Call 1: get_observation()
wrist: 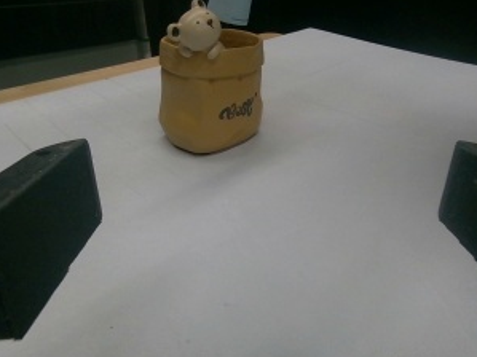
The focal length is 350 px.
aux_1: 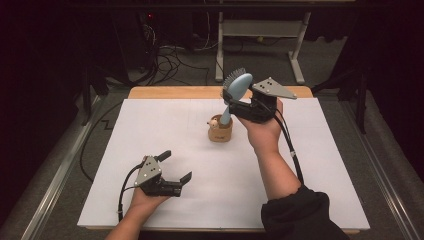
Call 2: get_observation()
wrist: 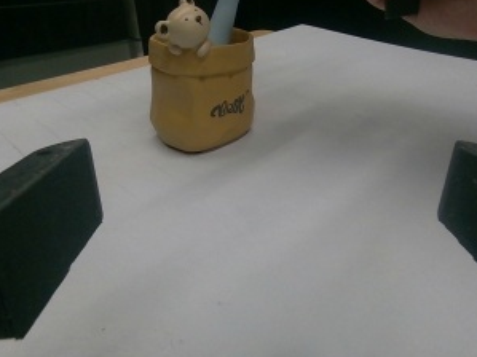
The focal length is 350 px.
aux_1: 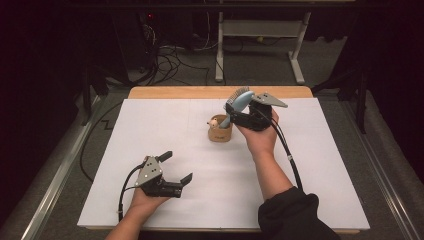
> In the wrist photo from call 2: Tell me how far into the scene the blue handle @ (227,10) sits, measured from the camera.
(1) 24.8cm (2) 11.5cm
1
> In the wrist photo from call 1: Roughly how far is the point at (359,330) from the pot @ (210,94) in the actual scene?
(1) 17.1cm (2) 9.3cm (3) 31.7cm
1
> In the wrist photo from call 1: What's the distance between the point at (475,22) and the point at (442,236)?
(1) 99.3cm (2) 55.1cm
2
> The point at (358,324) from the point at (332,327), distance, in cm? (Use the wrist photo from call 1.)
1.2cm
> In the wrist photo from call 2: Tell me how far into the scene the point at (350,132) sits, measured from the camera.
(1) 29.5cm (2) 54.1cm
1
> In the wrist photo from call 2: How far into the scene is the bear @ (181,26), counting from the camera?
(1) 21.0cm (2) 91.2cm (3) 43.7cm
1
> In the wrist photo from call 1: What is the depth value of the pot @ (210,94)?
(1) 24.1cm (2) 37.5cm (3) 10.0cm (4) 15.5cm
1
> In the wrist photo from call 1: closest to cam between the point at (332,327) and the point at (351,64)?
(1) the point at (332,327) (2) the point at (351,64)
1
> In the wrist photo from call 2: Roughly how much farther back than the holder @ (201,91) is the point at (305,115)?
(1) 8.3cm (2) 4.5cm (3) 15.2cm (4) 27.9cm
1
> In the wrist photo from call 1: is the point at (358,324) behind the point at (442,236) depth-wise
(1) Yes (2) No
2
